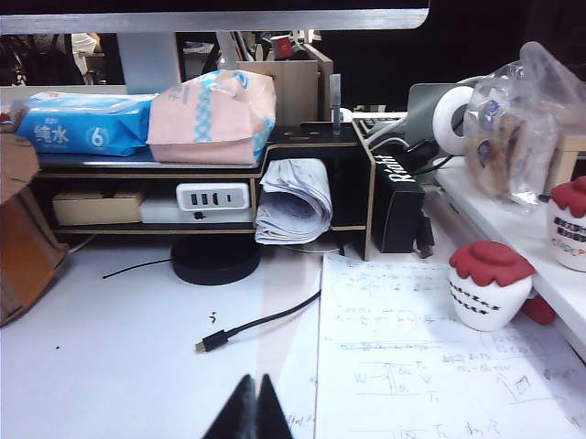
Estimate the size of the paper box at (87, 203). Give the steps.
True size ≈ 9.3 cm
Edges: (53, 205), (141, 201)
Size in pixels = sqrt((141 - 53)^2 + (205 - 201)^2) = 88 px
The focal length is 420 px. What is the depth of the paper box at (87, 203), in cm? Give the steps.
Depth = focal length * true size / size in pixels = 420 * 9.3 / 88 = 44.4 cm
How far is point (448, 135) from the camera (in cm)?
55.3
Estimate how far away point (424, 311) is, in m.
0.396
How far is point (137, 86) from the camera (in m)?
0.554
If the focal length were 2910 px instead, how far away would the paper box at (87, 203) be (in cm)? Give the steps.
Depth = focal length * true size / size in pixels = 2910 * 9.3 / 88 = 307.5 cm
